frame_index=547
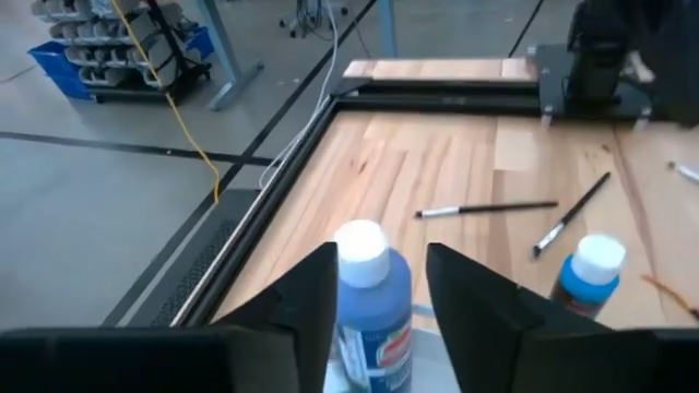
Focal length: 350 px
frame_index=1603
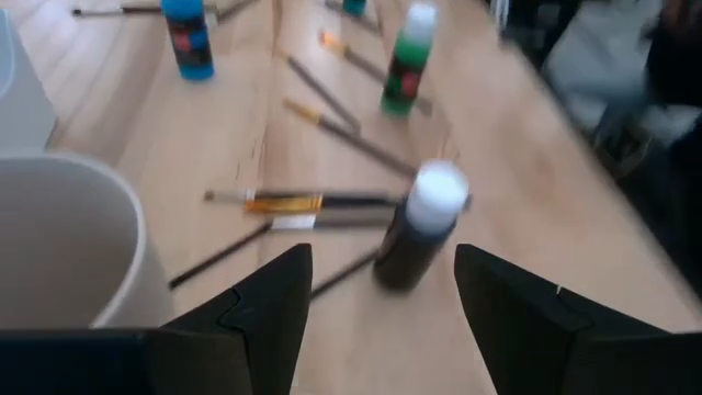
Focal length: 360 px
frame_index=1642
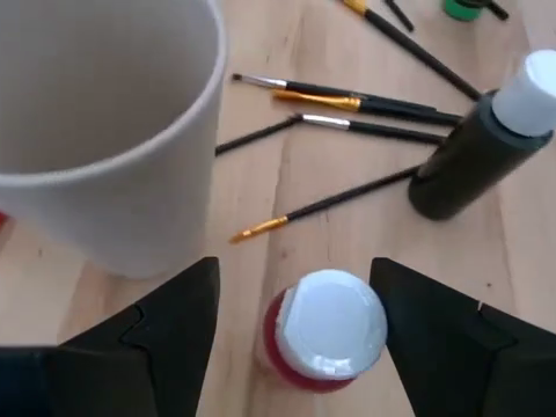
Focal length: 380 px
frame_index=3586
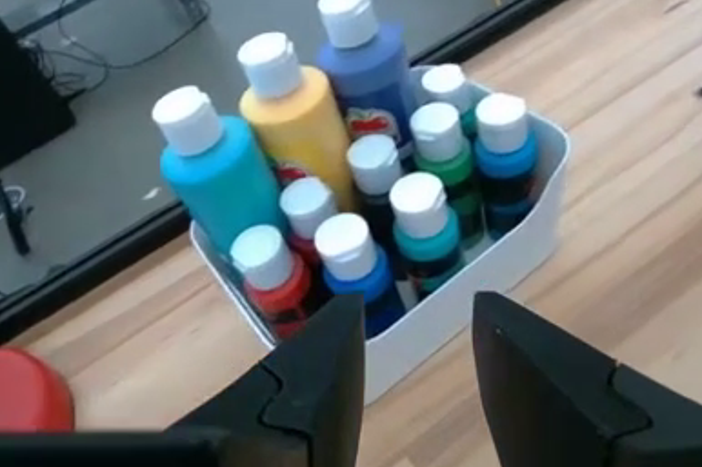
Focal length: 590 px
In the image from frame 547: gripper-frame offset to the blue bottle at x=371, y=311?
Move the gripper 0.001 meters left, 0.058 meters down and 0.051 meters forward.
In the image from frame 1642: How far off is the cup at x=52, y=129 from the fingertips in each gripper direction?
The cup at x=52, y=129 is 0.094 meters left, 0.036 meters up and 0.054 meters forward.
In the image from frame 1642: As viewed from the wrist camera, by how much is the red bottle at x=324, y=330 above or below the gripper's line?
Should be 0.005 meters down.
